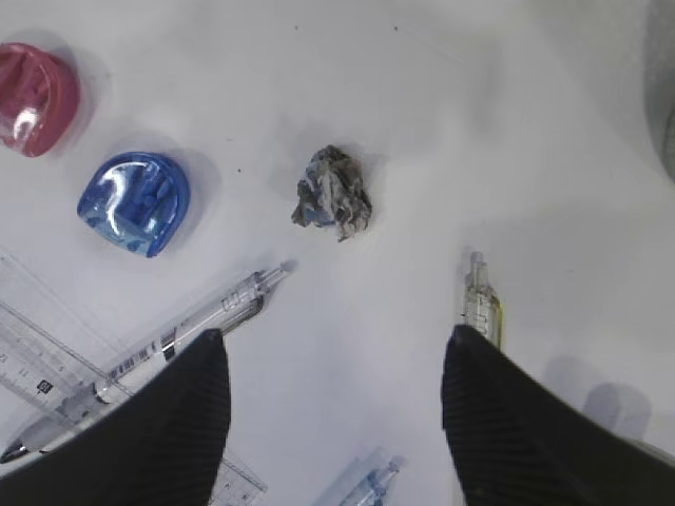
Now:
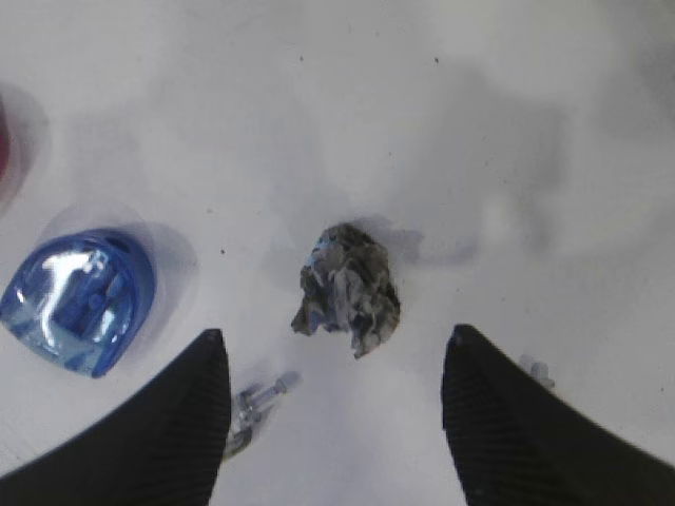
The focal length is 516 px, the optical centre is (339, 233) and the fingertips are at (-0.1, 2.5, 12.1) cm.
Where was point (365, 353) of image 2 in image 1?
[345, 238]
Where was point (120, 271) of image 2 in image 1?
[168, 178]
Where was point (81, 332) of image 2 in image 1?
[139, 222]
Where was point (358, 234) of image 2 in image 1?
[339, 153]
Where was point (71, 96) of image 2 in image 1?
[126, 55]
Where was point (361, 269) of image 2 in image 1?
[341, 175]
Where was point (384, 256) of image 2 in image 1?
[358, 167]
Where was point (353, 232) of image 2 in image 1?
[335, 151]
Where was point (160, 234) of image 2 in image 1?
[193, 157]
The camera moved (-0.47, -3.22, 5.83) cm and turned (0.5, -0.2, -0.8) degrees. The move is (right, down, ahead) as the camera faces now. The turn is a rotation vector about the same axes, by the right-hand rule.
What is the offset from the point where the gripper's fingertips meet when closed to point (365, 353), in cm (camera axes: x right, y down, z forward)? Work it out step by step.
In image 1: (345, 238)
Lens distortion: small
Without the rotation = (345, 238) rotated by (-0.5, 0.2, 0.8) degrees = (347, 243)
Disparity in y = 243 − 353 = -110 px
Pixels from centre = 243 − 233 = 10 px
Depth = (focal length × move down − pixels from centre × move ahead) ÷ disparity = (516 × (-3.22) − 10 × 5.83) ÷ (-110) = (-1661.52 − 58.3) ÷ (-110) = -1719.82 ÷ (-110) = 15.6 cm
Right of the camera = (x − centre x) × depth ÷ focal length = (365 − 339) × 15.6 ÷ 516 = 0.8 cm
Down from the camera = (y − centre y) × depth ÷ focal length = (353 − 233) × 15.6 ÷ 516 = 3.6 cm
Offset = (right, down, depth) − fingertips = (0.8, 3.6, 15.6) − (-0.1, 2.5, 12.1) = (0.9, 1.1, 3.5) cm
Between the fingers? no
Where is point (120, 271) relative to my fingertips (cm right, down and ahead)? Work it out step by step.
In image 1: (168, 178)
Lens distortion: small
Without the rotation = (168, 178) rotated by (-0.5, 0.2, 0.8) degrees = (171, 180)
Disparity in y = 180 − 271 = -91 px
Pixels from centre = 180 − 233 = -53 px
Depth = (focal length × move down − pixels from centre × move ahead) ÷ disparity = (516 × (-3.22) − (-53) × 5.83) ÷ (-91) = (-1661.52 − (-308.99)) ÷ (-91) = -1352.53 ÷ (-91) = 14.9 cm
Right of the camera = (x − centre x) × depth ÷ focal length = (120 − 339) × 14.9 ÷ 516 = -6.3 cm
Down from the camera = (y − centre y) × depth ÷ focal length = (271 − 233) × 14.9 ÷ 516 = 1.1 cm
Offset = (right, down, depth) − fingertips = (-6.3, 1.1, 14.9) − (-0.1, 2.5, 12.1) = (-6.2, -1.4, 2.8) cm
Between the fingers? no
